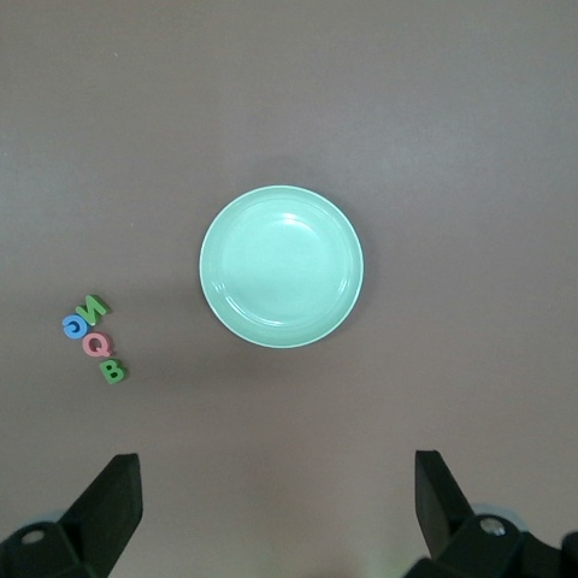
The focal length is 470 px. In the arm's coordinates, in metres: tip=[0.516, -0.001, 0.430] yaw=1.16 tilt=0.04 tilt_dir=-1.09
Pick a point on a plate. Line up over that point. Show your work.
Plate: pixel (279, 259)
Going straight down, the gripper lands at: (306, 286)
Offset right in the picture ≈ -0.033 m
Offset up in the picture ≈ 0.035 m
Picture right, in the arm's axes = (cos(yaw), sin(yaw)) = (cos(1.16), sin(1.16)) = (0.399, 0.917)
Picture up, in the arm's axes = (-sin(yaw), cos(yaw)) = (-0.917, 0.399)
Move = offset right × picture right + offset up × picture up = -0.033 × (0.399, 0.917) + 0.035 × (-0.917, 0.399) = (-0.045, -0.016) m
New position = tip + move = (0.516, -0.001) + (-0.045, -0.016) = (0.471, -0.017) m
Distance to move = √((-0.045)² + (-0.016)²) = 0.048 m
Lined up before the move (within 0.02 m)? 0.048 ≥ 0.02, so no
